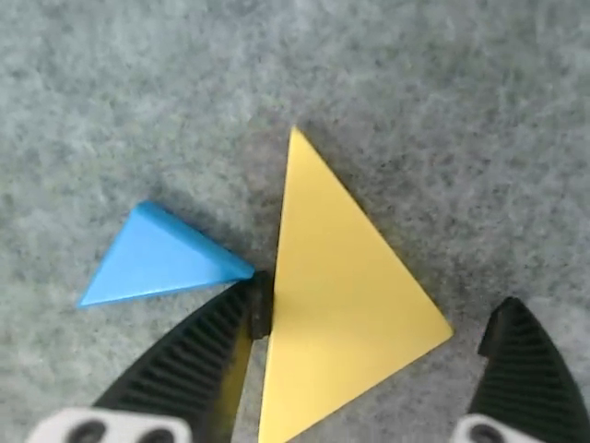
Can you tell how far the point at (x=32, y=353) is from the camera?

I'd estimate 12.8 centimetres.

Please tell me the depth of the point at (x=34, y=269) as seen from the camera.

Approximately 12.0 centimetres.

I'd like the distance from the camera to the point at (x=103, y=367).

Around 12.9 centimetres.

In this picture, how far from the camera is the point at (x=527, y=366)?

Close to 8.9 centimetres.

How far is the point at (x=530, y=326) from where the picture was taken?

10.1 centimetres.

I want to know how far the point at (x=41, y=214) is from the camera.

Around 11.6 centimetres.

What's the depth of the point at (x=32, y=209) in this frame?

About 11.5 centimetres.

